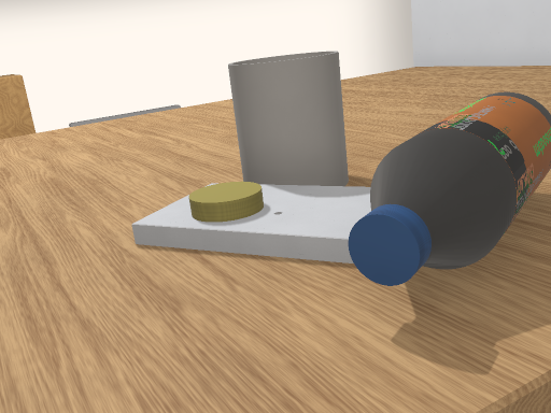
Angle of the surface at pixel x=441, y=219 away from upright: 17 degrees
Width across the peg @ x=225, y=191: 4.6 cm
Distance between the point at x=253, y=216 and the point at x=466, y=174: 14.0 cm
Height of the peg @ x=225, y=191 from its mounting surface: 1.2 cm
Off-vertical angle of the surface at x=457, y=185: 37 degrees
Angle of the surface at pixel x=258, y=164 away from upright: 0 degrees
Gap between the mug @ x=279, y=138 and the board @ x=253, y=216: 0.5 cm
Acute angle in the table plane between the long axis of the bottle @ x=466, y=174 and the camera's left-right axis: 56 degrees
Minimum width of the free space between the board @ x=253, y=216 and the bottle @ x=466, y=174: 0.9 cm
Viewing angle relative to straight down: 73 degrees
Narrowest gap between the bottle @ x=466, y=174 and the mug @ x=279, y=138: 8.0 cm
